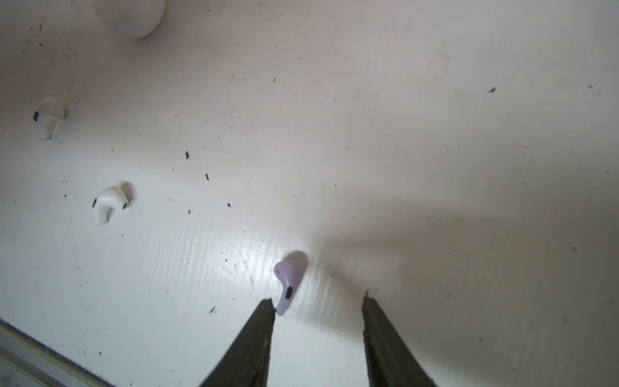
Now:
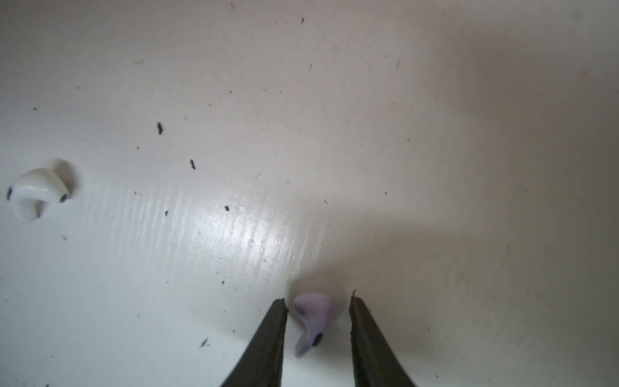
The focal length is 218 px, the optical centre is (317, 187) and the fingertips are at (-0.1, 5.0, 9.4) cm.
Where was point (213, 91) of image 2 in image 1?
[220, 128]
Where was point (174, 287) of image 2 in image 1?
[193, 267]
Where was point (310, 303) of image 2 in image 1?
[284, 266]
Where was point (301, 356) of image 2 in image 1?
[284, 314]
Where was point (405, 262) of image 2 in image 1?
[353, 235]
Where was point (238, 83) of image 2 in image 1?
[236, 121]
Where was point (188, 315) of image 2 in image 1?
[202, 288]
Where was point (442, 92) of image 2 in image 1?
[366, 114]
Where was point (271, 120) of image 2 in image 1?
[257, 143]
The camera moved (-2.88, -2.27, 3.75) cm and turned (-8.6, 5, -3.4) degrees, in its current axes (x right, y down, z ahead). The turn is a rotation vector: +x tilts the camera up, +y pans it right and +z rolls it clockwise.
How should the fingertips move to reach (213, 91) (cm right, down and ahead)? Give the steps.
Match in image 1: (220, 128)
Lens distortion: small
With the camera's turn undone = (220, 128) rotated by (8.6, -5, 3.4) degrees = (195, 80)
Disparity in x = 195 - 213 = -18 px
Pixels from centre = 195 - 317 = -122 px
Depth = (focal length · move right - pixels from centre · move ahead) / disparity = (218 · (-2.88) - (-122) · 3.75) / (-18) = (-627.84 - (-457.5)) / (-18) = -170.34 / (-18) = 9.5 cm
Right of the camera ≈ -4.5 cm
Down from the camera ≈ -3.9 cm
Offset = (right, down, depth) - fingertips = (-4.5, -3.9, 9.5) - (-0.1, 5.0, 9.4) = (-4.4, -8.9, 0.1) cm
Between the fingers? no
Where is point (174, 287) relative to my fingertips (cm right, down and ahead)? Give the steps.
Match in image 1: (193, 267)
Lens distortion: small
With the camera's turn undone = (193, 267) rotated by (8.6, -5, 3.4) degrees = (169, 227)
Disparity in y = 227 - 287 = -60 px
Pixels from centre = 227 - 187 = 40 px
Depth = (focal length · move down - pixels from centre · move ahead) / disparity = (218 · (-2.27) - 40 · 3.75) / (-60) = (-494.86 - 150) / (-60) = -644.86 / (-60) = 10.7 cm
Right of the camera ≈ -7.0 cm
Down from the camera ≈ 4.7 cm
Offset = (right, down, depth) - fingertips = (-7.0, 4.7, 10.7) - (-0.1, 5.0, 9.4) = (-6.9, -0.3, 1.3) cm
Between the fingers? no
